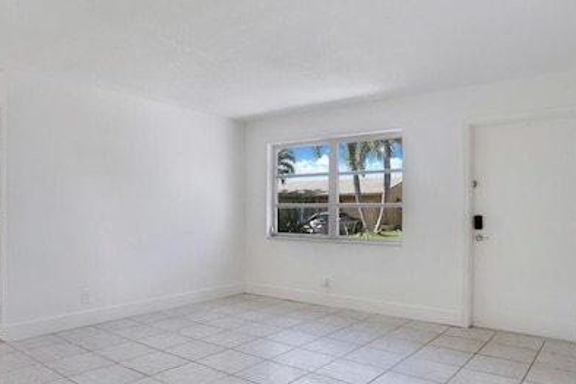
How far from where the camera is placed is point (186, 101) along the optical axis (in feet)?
17.7

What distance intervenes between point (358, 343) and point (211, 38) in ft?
9.67

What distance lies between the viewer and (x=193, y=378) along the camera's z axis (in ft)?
10.5

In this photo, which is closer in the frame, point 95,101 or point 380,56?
point 380,56

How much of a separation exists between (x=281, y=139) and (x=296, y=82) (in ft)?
5.81

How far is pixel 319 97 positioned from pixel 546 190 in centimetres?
250

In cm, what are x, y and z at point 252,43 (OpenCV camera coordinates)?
(-29, -115, 348)

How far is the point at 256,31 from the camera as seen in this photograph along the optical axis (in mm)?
3255

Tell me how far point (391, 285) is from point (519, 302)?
4.28ft

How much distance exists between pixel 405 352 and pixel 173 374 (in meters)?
1.98

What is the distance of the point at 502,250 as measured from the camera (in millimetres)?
4700

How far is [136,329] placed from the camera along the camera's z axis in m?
4.49

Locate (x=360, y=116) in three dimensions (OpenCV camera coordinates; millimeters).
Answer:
(872, -925, 5561)

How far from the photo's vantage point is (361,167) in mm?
5748

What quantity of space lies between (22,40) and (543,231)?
4899mm

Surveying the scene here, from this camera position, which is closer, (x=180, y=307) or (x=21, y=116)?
(x=21, y=116)

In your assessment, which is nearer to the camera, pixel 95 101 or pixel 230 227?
pixel 95 101

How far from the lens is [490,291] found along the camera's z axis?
15.6 feet

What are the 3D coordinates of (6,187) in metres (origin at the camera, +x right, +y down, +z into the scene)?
(-2.65, -0.04, 4.05)

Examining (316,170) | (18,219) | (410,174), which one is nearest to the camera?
(18,219)

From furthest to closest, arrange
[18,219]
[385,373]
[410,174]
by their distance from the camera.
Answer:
[410,174] → [18,219] → [385,373]

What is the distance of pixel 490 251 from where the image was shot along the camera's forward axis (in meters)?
4.77

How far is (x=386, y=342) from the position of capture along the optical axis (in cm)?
418
